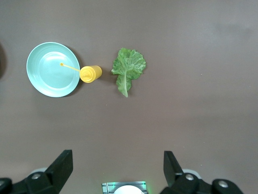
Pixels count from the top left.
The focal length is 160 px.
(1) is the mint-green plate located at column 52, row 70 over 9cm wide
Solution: Yes
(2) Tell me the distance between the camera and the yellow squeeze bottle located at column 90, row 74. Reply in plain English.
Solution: The yellow squeeze bottle located at column 90, row 74 sits about 44.3cm away.
